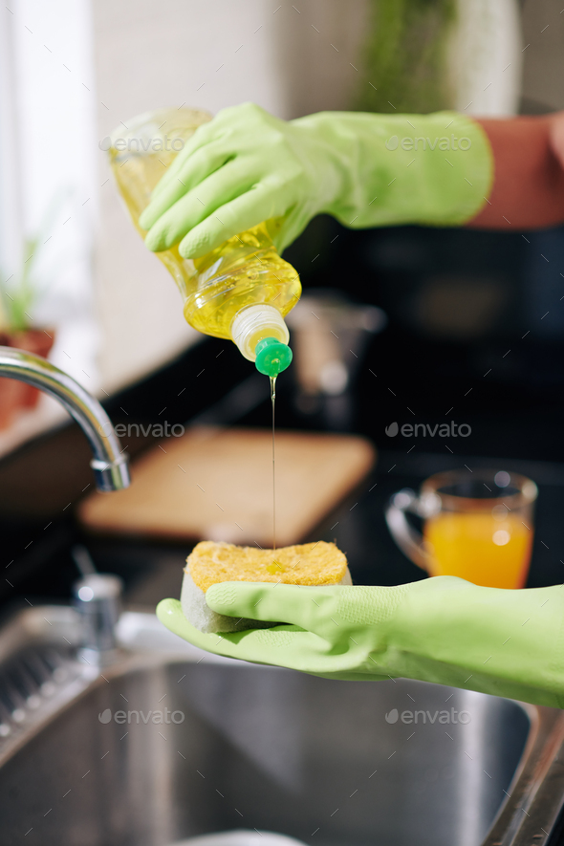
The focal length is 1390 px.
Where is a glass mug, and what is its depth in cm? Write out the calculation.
Position in the image: (469, 525)
Edge pixels: (385, 515), (532, 532)
Size in the image = sqrt((532 - 385)**2 + (532 - 515)**2) = 148 px
Actual size ~ 12.5 cm
Distance from the camera = focal length * actual size / size in the image = 1390 * 12.5 / 148 = 117.4 cm
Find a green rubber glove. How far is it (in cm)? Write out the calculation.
Position in the image: (317, 175)
Edge pixels: (154, 192), (489, 158)
Size in the image = sqrt((489 - 154)**2 + (192 - 158)**2) = 337 px
Actual size ~ 25.0 cm
Distance from the camera = focal length * actual size / size in the image = 1390 * 25.0 / 337 = 103.1 cm
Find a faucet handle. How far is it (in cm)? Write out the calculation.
Position in the image: (98, 615)
Edge pixels: (97, 665), (98, 573)
Size in the image = sqrt((98 - 97)**2 + (665 - 573)**2) = 92 px
Actual size ~ 7.6 cm
Distance from the camera = focal length * actual size / size in the image = 1390 * 7.6 / 92 = 114.8 cm
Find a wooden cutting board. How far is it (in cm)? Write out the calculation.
Position in the image: (233, 488)
Edge pixels: (78, 510), (374, 462)
Size in the image = sqrt((374 - 78)**2 + (510 - 462)**2) = 300 px
Actual size ~ 31.1 cm
Distance from the camera = focal length * actual size / size in the image = 1390 * 31.1 / 300 = 144.1 cm
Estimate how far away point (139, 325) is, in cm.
155.1
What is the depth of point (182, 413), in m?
1.635
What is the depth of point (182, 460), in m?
1.533
